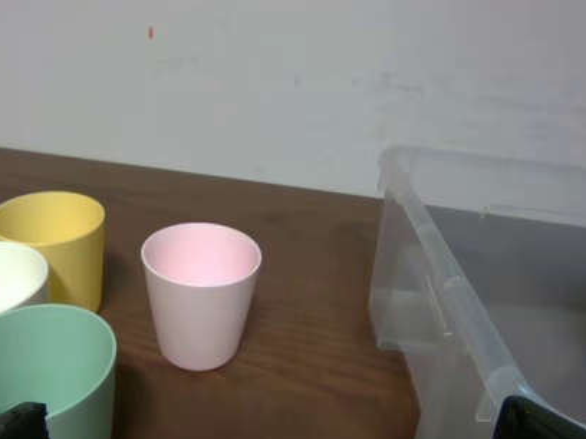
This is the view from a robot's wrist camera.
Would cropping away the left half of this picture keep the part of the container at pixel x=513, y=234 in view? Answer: yes
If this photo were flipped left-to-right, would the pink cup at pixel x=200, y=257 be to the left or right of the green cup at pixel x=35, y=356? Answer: left
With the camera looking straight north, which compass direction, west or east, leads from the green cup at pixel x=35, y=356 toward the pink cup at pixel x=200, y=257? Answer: east
